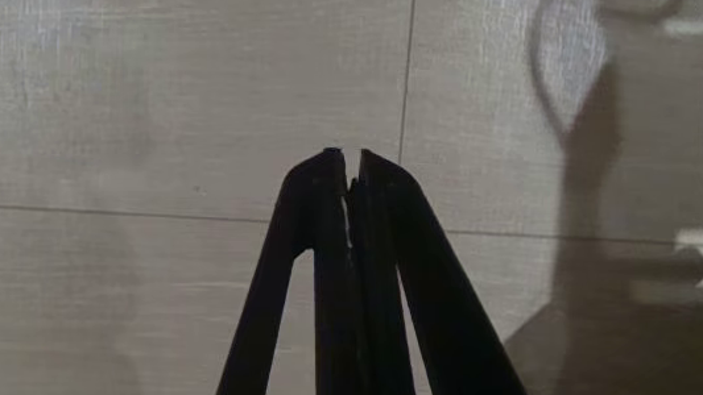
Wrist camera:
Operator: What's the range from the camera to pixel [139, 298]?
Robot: 50.8 centimetres.
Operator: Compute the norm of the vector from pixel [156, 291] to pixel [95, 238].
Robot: 4.8 centimetres.
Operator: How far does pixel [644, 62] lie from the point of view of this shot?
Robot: 49.7 centimetres.
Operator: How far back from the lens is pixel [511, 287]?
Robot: 52.2 centimetres.
